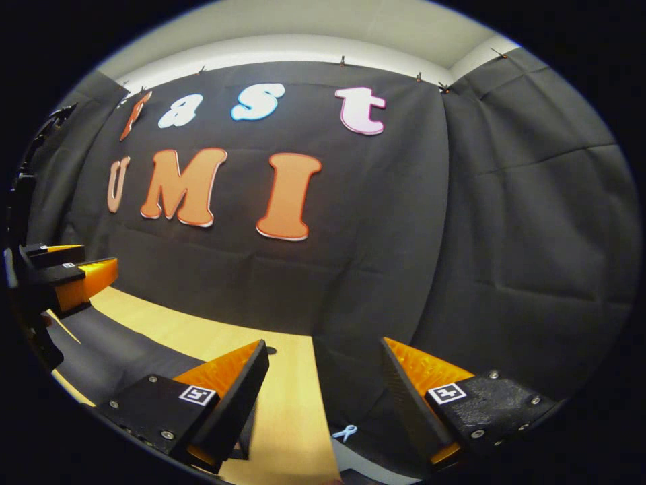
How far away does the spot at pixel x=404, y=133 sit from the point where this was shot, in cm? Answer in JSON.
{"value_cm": 66}
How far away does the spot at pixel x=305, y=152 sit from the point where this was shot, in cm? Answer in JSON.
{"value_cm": 66}
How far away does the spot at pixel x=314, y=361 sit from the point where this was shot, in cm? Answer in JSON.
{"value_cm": 55}
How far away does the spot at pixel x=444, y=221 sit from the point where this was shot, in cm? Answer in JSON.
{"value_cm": 65}
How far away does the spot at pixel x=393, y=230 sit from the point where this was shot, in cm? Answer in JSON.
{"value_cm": 69}
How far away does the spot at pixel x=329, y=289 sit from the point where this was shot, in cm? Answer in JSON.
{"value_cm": 72}
